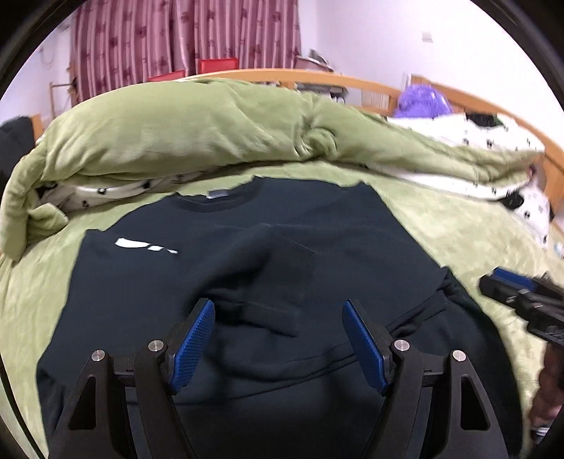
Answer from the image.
(1) What depth would a depth sensor at the camera report for point (324, 319)?
Solution: About 20.6 centimeters from the camera.
(2) What depth would a depth sensor at the camera report for point (376, 371)?
Solution: About 6.5 centimeters from the camera.
(3) What depth would a depth sensor at the camera report for point (357, 141)?
Solution: About 43.5 centimeters from the camera.
(4) What depth would a depth sensor at the camera report for point (192, 162)?
Solution: About 38.2 centimeters from the camera.
(5) What depth would a depth sensor at the camera report for point (313, 69)?
Solution: About 142.5 centimeters from the camera.
